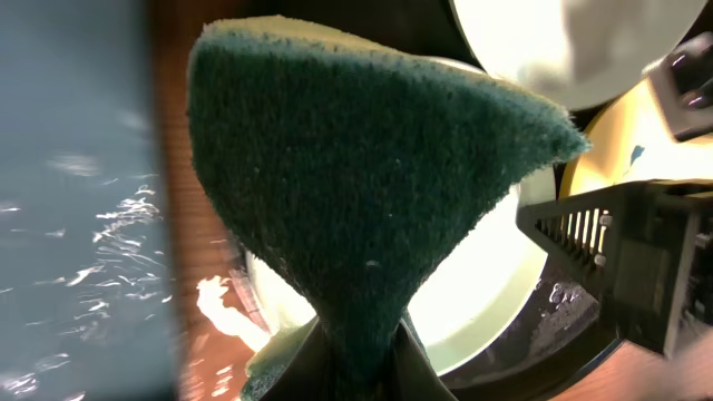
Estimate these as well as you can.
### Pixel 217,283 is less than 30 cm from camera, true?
yes

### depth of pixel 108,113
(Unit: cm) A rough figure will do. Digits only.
16

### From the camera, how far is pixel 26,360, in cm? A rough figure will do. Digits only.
17

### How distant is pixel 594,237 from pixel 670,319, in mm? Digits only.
57

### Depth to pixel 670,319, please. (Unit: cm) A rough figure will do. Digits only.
15

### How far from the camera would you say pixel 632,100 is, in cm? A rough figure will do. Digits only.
24

